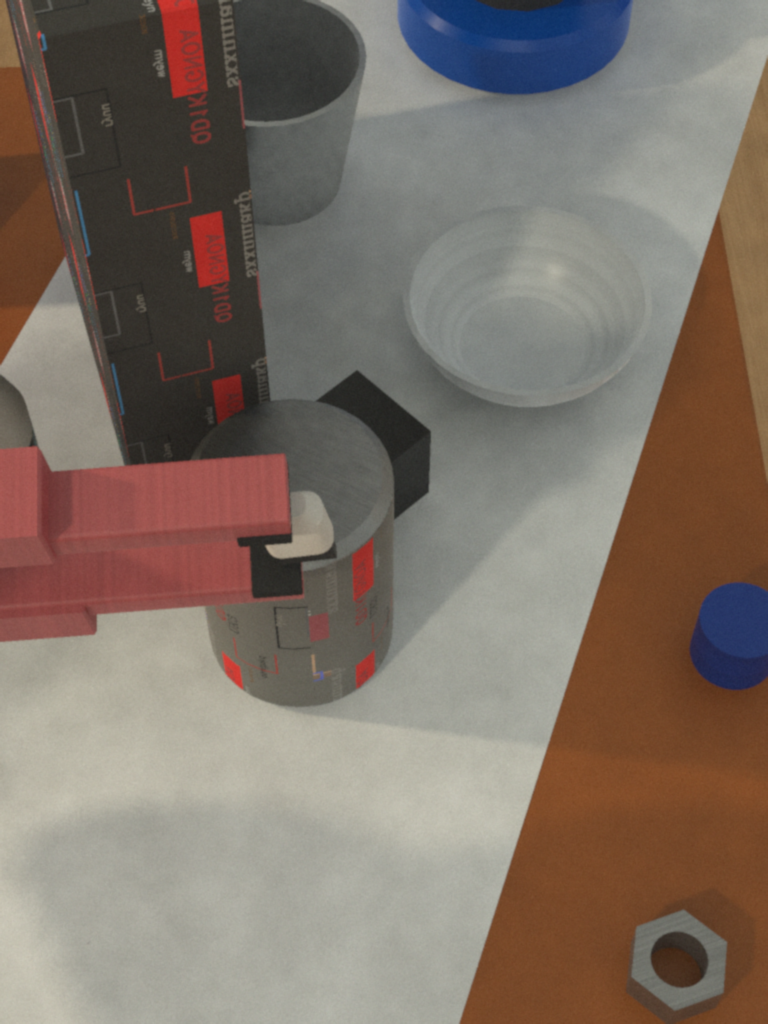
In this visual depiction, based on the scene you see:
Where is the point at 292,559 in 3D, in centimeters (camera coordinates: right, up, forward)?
(-2.9, -1.5, 54.5)

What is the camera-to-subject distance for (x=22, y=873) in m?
0.640

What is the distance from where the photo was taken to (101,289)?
0.571m

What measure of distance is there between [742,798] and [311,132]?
341 mm

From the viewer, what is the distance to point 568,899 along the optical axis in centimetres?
63.4

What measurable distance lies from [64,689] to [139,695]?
0.030 metres

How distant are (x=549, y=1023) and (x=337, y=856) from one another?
9.9 cm

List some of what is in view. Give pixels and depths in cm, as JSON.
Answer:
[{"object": "cup", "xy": [292, 83], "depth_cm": 82.7}, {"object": "nut", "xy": [688, 941], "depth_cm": 61.4}]

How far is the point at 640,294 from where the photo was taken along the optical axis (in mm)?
752

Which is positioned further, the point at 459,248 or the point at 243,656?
the point at 459,248

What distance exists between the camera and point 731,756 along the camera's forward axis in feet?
2.185

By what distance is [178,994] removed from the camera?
0.614 m

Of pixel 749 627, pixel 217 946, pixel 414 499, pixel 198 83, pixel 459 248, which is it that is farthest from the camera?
pixel 459 248

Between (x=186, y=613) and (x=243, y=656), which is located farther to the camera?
(x=186, y=613)

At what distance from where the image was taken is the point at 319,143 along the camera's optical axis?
2.531 feet

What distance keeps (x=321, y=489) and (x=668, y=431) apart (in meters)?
0.212

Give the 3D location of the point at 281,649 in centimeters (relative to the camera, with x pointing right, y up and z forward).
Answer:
(-3.8, -5.1, 63.5)

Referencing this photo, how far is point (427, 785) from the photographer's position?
65.9 cm
